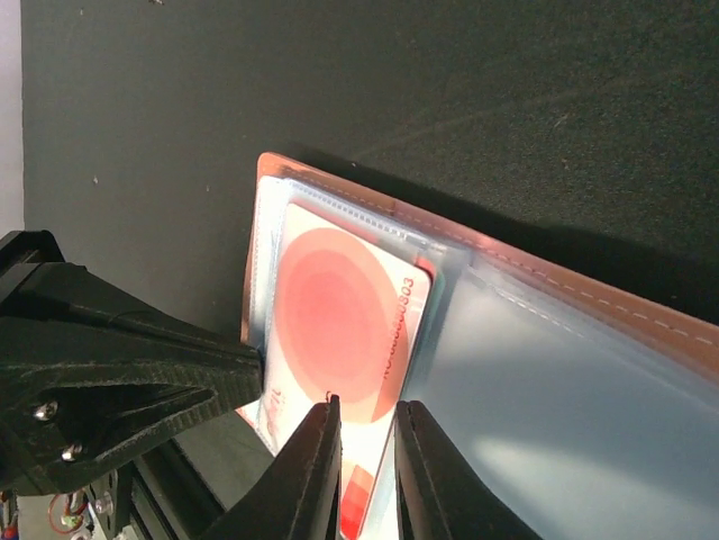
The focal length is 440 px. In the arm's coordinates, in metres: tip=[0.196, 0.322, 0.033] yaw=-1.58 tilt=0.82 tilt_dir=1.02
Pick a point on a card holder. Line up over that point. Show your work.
Card holder: at (570, 387)
Spot straight below the gripper: (407, 406)
Error right in the picture ≈ 0.036 m
Error up in the picture ≈ 0.012 m
Picture right, in the arm's axes = (cos(yaw), sin(yaw)) = (cos(-1.58), sin(-1.58)) = (-0.009, -1.000)
Picture up, in the arm's axes = (-sin(yaw), cos(yaw)) = (1.000, -0.009)
Move = error right × picture right + error up × picture up = 0.036 × (-0.009, -1.000) + 0.012 × (1.000, -0.009) = (0.012, -0.036) m
Goal = tip + move = (0.196, 0.322) + (0.012, -0.036) = (0.208, 0.286) m
Distance to move = √(0.012² + (-0.036)²) = 0.038 m
Lined up to begin with (within 0.02 m)? 0.038 ≥ 0.02, so no
